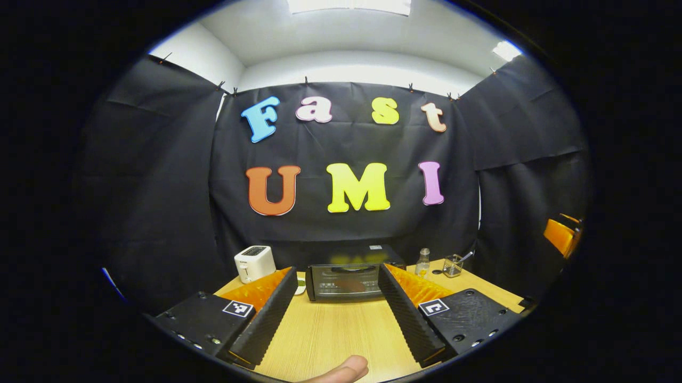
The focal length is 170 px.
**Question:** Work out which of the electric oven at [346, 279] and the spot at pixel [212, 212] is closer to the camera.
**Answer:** The electric oven at [346, 279]

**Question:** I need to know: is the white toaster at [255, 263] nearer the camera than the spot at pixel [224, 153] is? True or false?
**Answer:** True

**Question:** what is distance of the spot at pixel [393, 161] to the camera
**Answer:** 91.7 centimeters

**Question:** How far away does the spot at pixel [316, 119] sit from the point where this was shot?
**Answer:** 90.3 centimeters

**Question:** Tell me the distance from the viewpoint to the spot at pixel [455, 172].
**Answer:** 90.3 centimeters

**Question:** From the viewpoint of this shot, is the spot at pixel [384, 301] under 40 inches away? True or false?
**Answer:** True

